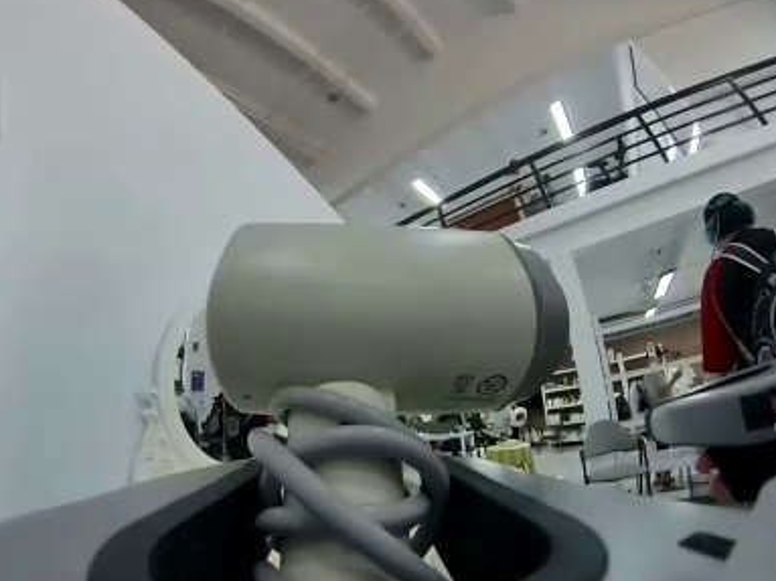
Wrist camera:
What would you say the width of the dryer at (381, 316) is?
Around 0.060 m
